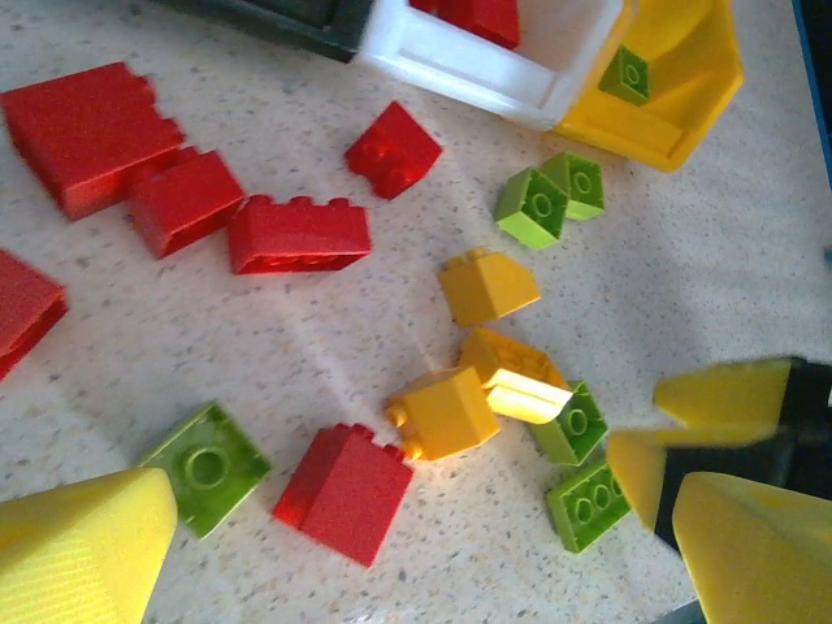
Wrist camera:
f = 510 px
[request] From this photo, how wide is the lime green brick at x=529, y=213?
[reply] roughly 38 mm
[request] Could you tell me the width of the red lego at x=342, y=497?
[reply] Just about 40 mm.
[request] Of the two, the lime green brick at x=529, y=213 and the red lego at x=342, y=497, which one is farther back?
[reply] The lime green brick is the farther one.
